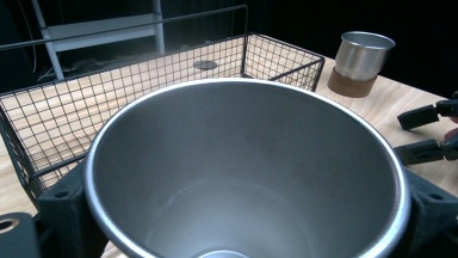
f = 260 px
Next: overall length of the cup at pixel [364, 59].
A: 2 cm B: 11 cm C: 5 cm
B
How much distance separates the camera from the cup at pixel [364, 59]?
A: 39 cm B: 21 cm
A
